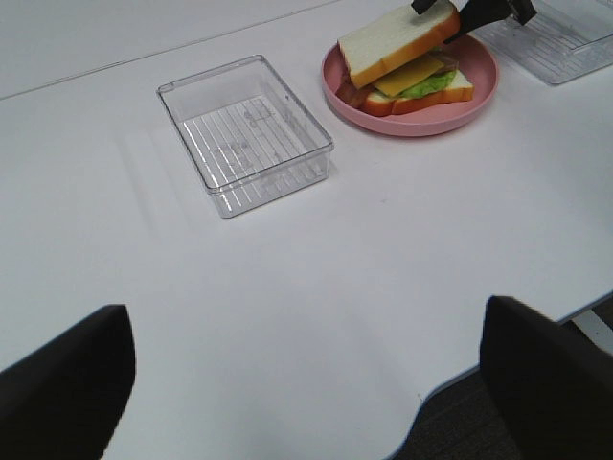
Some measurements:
Question: How far from the camera would you say the surface at (69, 217) is? Reply in plain English.
Answer: I'd say 48.3 centimetres.

Question: Tell me how far into the scene the surface at (238, 53) sits, measured from the camera. Reply in plain English.
Answer: Close to 66.7 centimetres.

Question: distance from camera to the surface at (434, 71)? Reply in plain English.
Answer: Depth: 55.5 centimetres.

Question: Which has more distance from the camera: the surface at (427, 311) or the surface at (578, 206)? Reply in plain English.
Answer: The surface at (578, 206) is further away.

